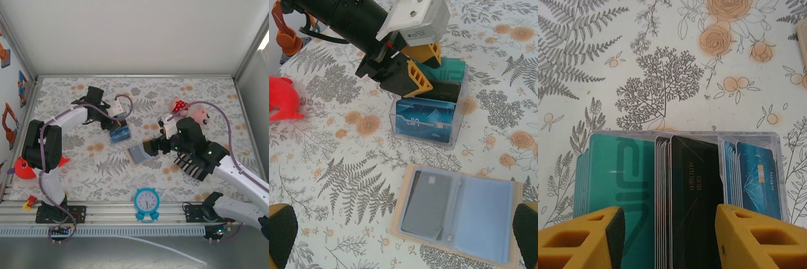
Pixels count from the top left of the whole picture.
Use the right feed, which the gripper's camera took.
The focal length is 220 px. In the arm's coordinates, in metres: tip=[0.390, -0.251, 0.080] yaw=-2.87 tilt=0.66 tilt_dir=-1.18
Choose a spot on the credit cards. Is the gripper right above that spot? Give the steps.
Credit cards: at (614, 174)
Spot straight below the gripper: (672, 213)
Error right in the image ≈ -0.028 m
Error up in the image ≈ 0.018 m
Image right, in the arm's axes = (cos(yaw), sin(yaw)) = (cos(-2.87), sin(-2.87)) = (-0.963, -0.268)
Image up, in the arm's axes = (-sin(yaw), cos(yaw)) = (0.268, -0.963)
Move = error right · image right + error up · image up = -0.028 · (-0.963, -0.268) + 0.018 · (0.268, -0.963) = (0.032, -0.010) m
New position = tip + move = (0.390, -0.251) + (0.032, -0.010) = (0.422, -0.261) m
Distance to move = √(0.032² + (-0.010)²) = 0.034 m
Lined up (within 0.02 m)? 0.034 ≥ 0.02, so no
